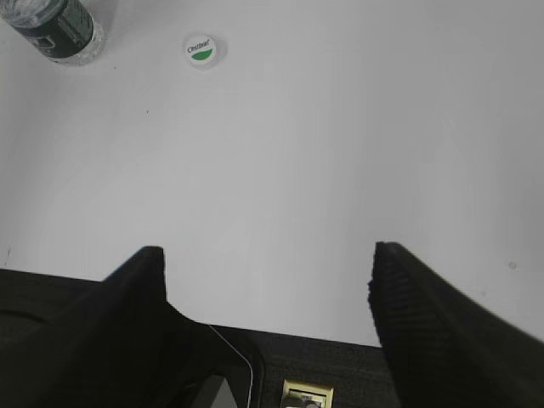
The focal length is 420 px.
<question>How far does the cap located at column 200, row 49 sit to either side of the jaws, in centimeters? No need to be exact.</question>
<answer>6 centimeters left</answer>
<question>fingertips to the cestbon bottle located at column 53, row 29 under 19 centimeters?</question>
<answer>No</answer>
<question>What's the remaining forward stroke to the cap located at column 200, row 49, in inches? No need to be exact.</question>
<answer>13 inches</answer>
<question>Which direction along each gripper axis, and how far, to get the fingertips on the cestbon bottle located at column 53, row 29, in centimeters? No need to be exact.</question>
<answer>17 centimeters left; 5 centimeters up; 28 centimeters forward</answer>
